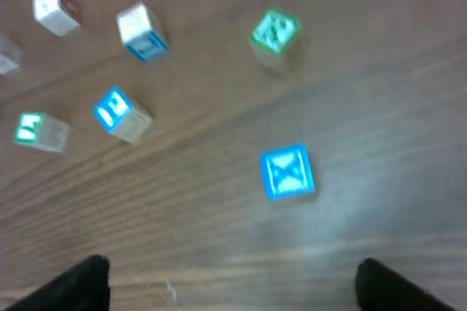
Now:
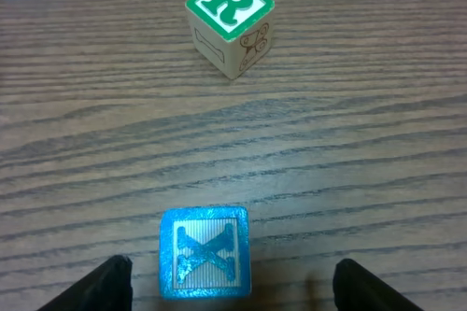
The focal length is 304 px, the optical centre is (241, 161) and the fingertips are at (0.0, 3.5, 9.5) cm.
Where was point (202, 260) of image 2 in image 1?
[285, 176]
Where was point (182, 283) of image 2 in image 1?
[278, 190]
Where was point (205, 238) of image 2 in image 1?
[284, 164]
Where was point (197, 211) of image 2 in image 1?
[278, 152]
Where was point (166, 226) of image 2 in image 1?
[263, 163]
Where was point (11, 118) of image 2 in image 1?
[165, 129]
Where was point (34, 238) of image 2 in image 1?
[194, 190]
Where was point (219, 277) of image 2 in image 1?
[296, 183]
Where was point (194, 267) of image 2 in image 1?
[282, 181]
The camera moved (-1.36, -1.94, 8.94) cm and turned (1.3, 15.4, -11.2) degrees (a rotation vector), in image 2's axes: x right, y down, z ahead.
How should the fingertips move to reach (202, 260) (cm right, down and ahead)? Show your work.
In image 1: (285, 176)
Lens distortion: small
Without the rotation = (285, 176) rotated by (-1.3, -15.4, 11.2) degrees = (199, 183)
Shift in y = 183 - 260 = -77 px
Pixels from centre = 183 - 161 = 22 px
Depth = (focal length * move down - pixels from centre * move ahead) / shift = (304 * (-1.94) - 22 * 8.94) / (-77) = (-589.76 - 196.68) / (-77) = -786.44 / (-77) = 10.2 cm
Right of the camera = (x - centre x) * depth / focal length = (202 - 241) * 10.2 / 304 = -1.3 cm
Down from the camera = (y - centre y) * depth / focal length = (260 - 161) * 10.2 / 304 = 3.3 cm
From the fingertips = (right, down, depth) - fingertips = (-1.3, 3.3, 10.2) - (0.0, 3.5, 9.5) = (-1.3, -0.2, 0.7) cm
Between the fingers? maybe
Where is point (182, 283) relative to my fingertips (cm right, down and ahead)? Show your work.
In image 1: (278, 190)
Lens distortion: small
Without the rotation = (278, 190) rotated by (-1.3, -15.4, 11.2) degrees = (189, 196)
Shift in y = 196 - 283 = -87 px
Pixels from centre = 196 - 161 = 35 px
Depth = (focal length * move down - pixels from centre * move ahead) / shift = (304 * (-1.94) - 35 * 8.94) / (-87) = (-589.76 - 312.9) / (-87) = -902.66 / (-87) = 10.4 cm
Right of the camera = (x - centre x) * depth / focal length = (182 - 241) * 10.4 / 304 = -2.0 cm
Down from the camera = (y - centre y) * depth / focal length = (283 - 161) * 10.4 / 304 = 4.2 cm
From the fingertips = (right, down, depth) - fingertips = (-2.0, 4.2, 10.4) - (0.0, 3.5, 9.5) = (-2.0, 0.7, 0.9) cm
Between the fingers? maybe
